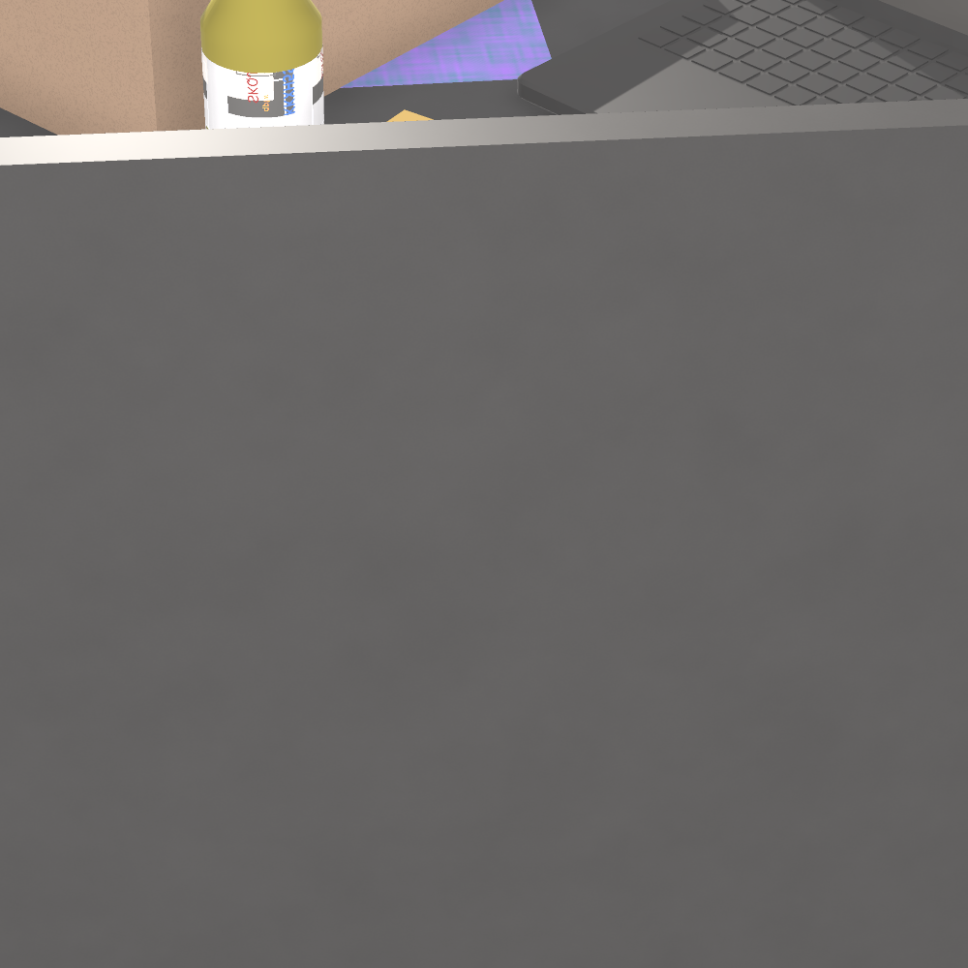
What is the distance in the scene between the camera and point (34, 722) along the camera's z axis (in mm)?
1037

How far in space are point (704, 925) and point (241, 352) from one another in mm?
391

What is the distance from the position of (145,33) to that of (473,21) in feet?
0.85

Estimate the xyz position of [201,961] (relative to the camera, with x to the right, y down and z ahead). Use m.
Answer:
(-0.129, 0.218, 1.136)

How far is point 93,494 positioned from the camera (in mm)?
970

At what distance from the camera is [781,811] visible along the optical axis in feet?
3.68

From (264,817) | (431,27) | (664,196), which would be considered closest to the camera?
(664,196)

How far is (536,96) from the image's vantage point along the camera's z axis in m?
1.33

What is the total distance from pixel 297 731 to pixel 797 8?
1.883 feet

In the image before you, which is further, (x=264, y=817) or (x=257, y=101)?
(x=257, y=101)

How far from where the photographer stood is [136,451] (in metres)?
0.96

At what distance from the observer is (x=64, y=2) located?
49.10 inches

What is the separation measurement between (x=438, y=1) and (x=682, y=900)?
0.53 meters

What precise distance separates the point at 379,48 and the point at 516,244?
18.49 inches

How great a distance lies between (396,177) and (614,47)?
49.6cm

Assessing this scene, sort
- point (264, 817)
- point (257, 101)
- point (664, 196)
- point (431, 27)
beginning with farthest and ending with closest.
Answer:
point (431, 27) → point (257, 101) → point (264, 817) → point (664, 196)

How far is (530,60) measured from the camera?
1380 mm

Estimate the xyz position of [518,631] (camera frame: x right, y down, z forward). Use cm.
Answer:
(1.4, 6.2, 103.9)

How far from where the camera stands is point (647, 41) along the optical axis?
1.37m

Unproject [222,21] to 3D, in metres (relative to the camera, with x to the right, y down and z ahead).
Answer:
(-0.125, -0.220, 1.187)

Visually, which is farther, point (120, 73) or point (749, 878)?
point (120, 73)

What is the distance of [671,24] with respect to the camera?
1.39m
